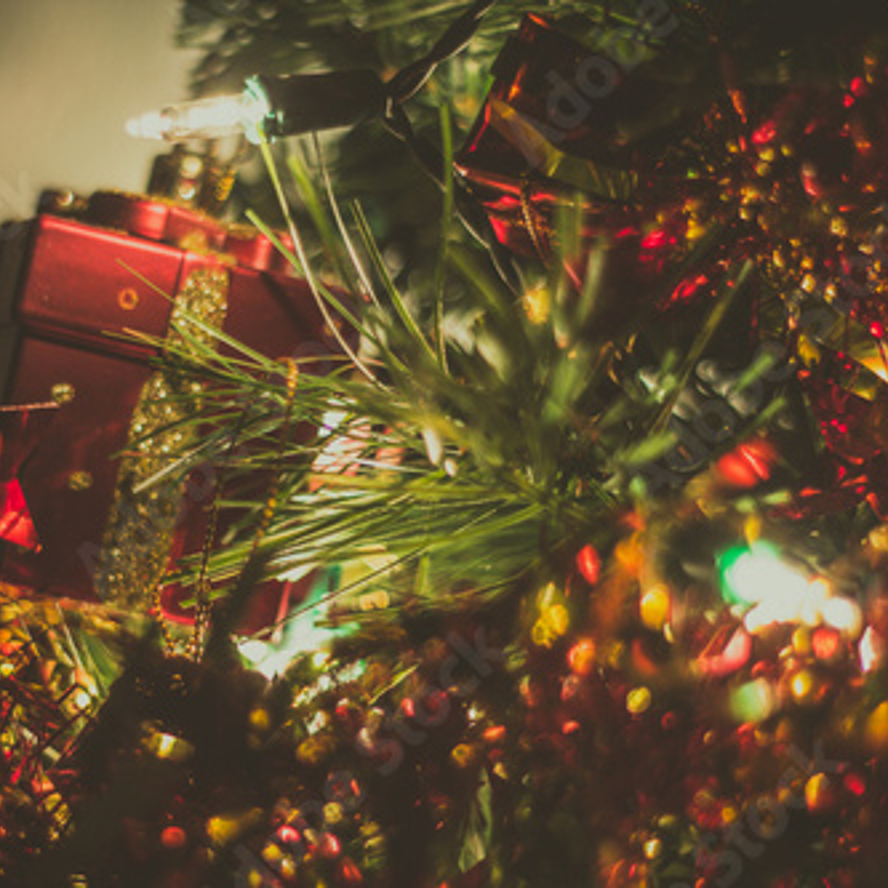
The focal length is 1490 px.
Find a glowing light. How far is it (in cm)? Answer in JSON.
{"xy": [206, 118], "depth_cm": 19.7}
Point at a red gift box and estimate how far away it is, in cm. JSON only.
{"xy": [105, 374], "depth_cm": 20.2}
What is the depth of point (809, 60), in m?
0.147
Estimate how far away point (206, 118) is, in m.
0.197
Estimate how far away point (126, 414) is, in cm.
20.3
